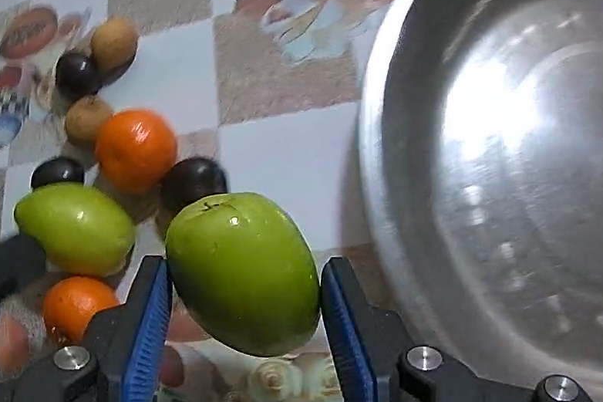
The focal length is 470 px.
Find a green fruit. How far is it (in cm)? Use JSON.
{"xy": [241, 271], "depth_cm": 10.6}
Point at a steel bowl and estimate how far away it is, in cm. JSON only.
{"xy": [590, 158], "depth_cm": 16.1}
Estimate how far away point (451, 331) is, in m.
0.138
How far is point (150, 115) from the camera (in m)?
0.202
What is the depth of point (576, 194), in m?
0.158
